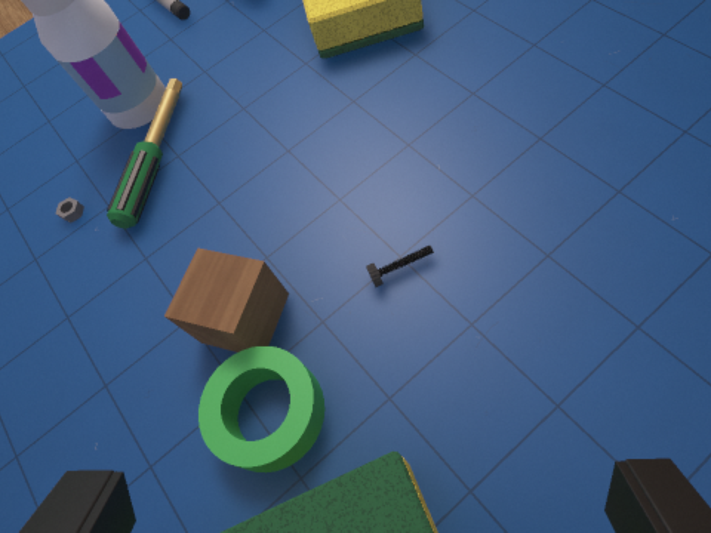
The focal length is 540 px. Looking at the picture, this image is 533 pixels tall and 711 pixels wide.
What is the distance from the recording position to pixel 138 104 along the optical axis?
351mm

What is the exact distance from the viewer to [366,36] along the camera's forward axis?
0.347 meters

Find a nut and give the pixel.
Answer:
(70, 209)

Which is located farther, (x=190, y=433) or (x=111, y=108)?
(x=111, y=108)

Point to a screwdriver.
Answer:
(142, 165)

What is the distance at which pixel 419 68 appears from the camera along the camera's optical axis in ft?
1.101

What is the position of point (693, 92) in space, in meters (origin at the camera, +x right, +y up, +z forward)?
(0.185, 0.095, 0.285)

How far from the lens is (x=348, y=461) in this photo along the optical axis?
0.773 ft

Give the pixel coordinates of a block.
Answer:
(228, 301)

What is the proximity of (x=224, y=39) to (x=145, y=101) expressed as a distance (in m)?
0.078

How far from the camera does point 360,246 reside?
0.935 feet

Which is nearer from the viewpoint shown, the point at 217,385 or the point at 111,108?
the point at 217,385

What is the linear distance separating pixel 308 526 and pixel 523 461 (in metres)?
0.091

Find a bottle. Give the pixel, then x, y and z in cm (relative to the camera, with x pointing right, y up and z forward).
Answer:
(99, 58), at (-14.8, 12.1, 31.8)

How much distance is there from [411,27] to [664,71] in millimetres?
154

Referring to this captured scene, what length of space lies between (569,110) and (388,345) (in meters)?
0.169

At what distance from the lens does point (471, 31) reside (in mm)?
341

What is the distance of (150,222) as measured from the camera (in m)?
0.323

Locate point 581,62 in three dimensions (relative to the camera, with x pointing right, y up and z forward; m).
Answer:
(0.133, 0.120, 0.311)

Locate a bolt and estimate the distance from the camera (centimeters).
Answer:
(396, 264), 26.6 centimeters

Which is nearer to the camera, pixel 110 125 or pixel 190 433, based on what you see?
pixel 190 433

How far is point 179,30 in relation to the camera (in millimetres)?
404
